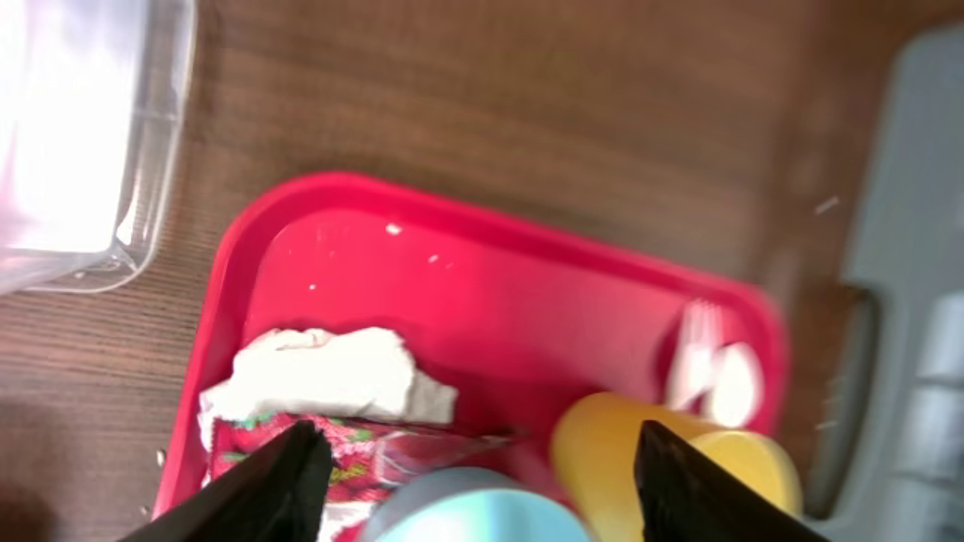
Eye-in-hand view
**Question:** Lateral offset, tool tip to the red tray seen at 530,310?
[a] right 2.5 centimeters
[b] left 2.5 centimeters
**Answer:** [a] right 2.5 centimeters

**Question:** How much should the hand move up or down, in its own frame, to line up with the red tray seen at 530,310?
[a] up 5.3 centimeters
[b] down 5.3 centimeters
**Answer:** [b] down 5.3 centimeters

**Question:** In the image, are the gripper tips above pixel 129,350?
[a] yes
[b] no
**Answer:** [b] no

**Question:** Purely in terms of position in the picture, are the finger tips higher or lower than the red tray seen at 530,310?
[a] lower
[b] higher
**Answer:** [a] lower

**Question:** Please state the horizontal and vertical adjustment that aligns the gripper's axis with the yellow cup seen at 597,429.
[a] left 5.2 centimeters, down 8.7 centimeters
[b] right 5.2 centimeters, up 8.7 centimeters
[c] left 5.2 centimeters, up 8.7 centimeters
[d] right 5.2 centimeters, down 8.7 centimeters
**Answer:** [d] right 5.2 centimeters, down 8.7 centimeters

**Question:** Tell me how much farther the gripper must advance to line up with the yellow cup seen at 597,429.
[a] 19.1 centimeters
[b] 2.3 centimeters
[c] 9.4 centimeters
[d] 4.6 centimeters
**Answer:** [c] 9.4 centimeters

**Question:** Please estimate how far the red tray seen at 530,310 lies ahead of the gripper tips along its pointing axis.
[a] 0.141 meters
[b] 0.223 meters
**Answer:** [a] 0.141 meters

